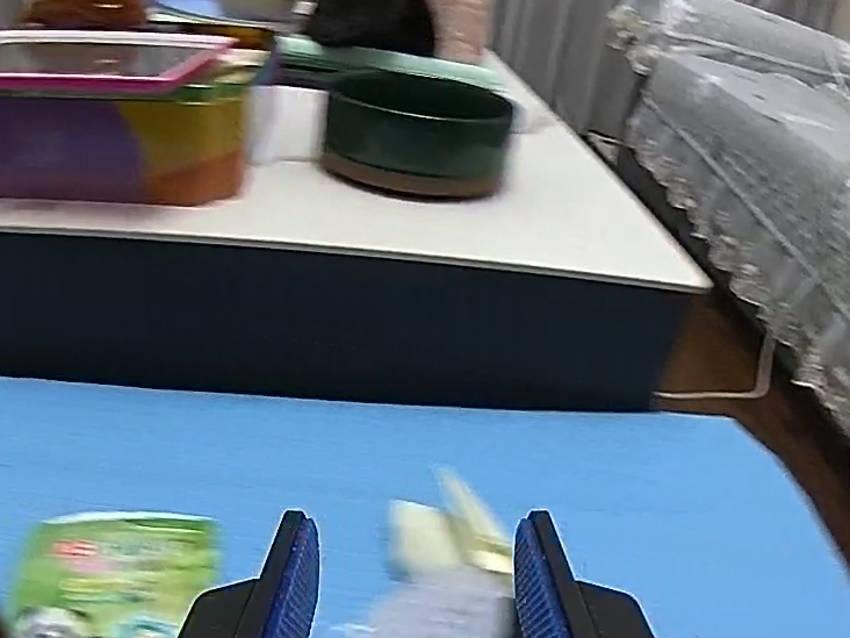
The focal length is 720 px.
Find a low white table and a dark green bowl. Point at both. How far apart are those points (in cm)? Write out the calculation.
Low white table: pixel (258, 223), depth ≈ 40.2 cm
Dark green bowl: pixel (420, 136), depth ≈ 44.2 cm
Difference across the image ≈ 11.3 cm
Depth difference = 44.2 - 40.2 = 4.0 cm
Straight-line distance = sqrt(difference across the image^2 + depth difference^2) = sqrt(11.3^2 + 4.0^2) = 12.0 cm
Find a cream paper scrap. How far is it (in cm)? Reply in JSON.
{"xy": [438, 537], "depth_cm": 32.4}
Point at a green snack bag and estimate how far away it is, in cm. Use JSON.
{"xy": [95, 595], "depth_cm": 28.0}
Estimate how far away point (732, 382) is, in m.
1.137
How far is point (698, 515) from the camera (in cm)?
39.5
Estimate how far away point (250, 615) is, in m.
0.087
